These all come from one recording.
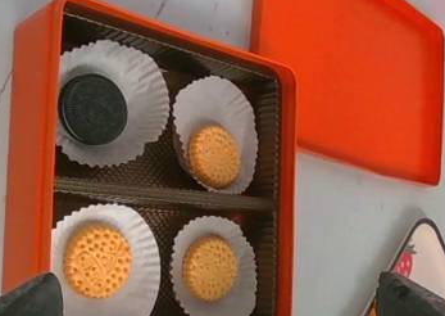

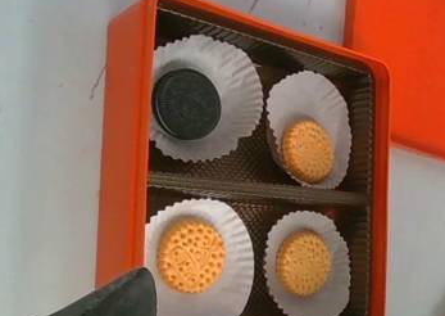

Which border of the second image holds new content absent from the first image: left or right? left
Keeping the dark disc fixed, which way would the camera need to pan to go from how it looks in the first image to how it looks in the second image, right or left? left
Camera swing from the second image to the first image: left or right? right
